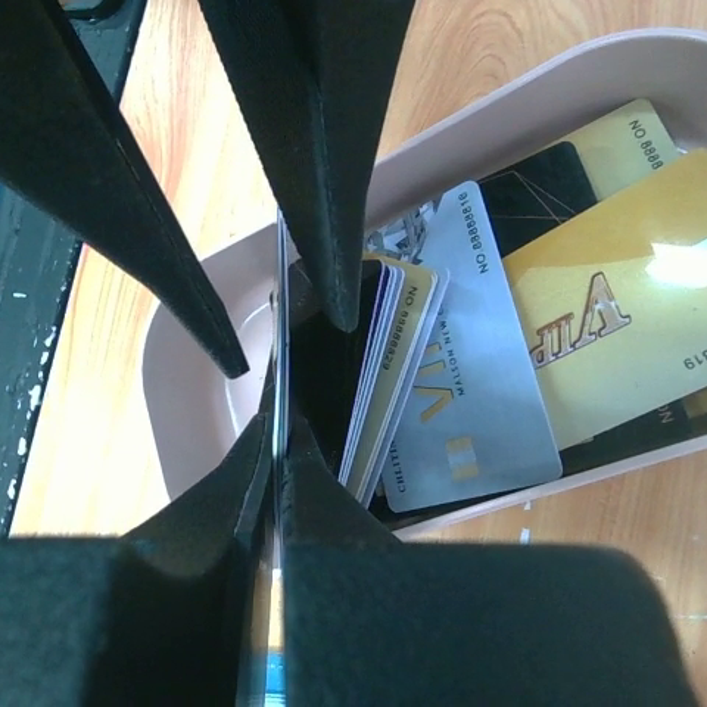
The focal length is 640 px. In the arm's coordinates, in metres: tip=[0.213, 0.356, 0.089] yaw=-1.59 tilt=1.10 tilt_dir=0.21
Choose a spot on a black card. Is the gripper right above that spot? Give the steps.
Black card: at (535, 192)
Where the gripper would land: (336, 439)
Gap right in the image: about 0.057 m
Gap up in the image: about 0.067 m
Image right, in the arm's axes = (cos(yaw), sin(yaw)) = (cos(-1.59), sin(-1.59)) = (-0.019, -1.000)
Image up, in the arm's axes = (-sin(yaw), cos(yaw)) = (1.000, -0.019)
Move = gap right * image right + gap up * image up = 0.057 * (-0.019, -1.000) + 0.067 * (1.000, -0.019) = (0.066, -0.058) m
New position = tip + move = (0.213, 0.356) + (0.066, -0.058) = (0.279, 0.298) m
Length of the move = sqrt(0.066^2 + (-0.058)^2) = 0.088 m
Lined up (within 0.02 m)? 0.088 >= 0.02, so no
